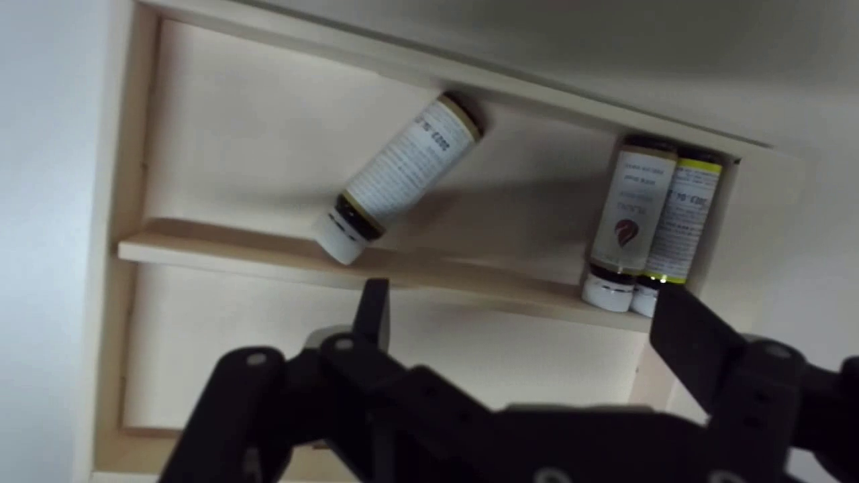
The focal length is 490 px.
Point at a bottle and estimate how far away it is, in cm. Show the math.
Pixel: (421, 153)
Edges: (324, 248), (466, 110)
Size in pixels = √((466 - 324)² + (248 - 110)²) = 198 px
True size ≈ 7.9 cm
Distance from the camera = focal length · true size / size in pixels = 490 · 7.9 / 198 = 19.6 cm
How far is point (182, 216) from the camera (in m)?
0.19
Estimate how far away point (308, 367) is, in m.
0.11
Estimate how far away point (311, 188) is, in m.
0.20
